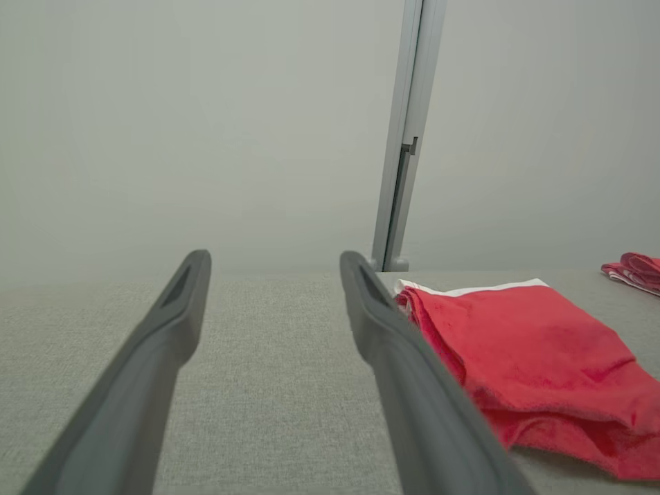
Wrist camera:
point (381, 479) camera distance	21.0 cm.
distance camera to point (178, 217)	67.5 cm.
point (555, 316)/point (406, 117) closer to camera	Point (555, 316).
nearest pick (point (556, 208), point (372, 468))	Point (372, 468).
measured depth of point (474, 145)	70.2 cm.
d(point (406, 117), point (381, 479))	61.0 cm.
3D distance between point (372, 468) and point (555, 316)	18.1 cm.
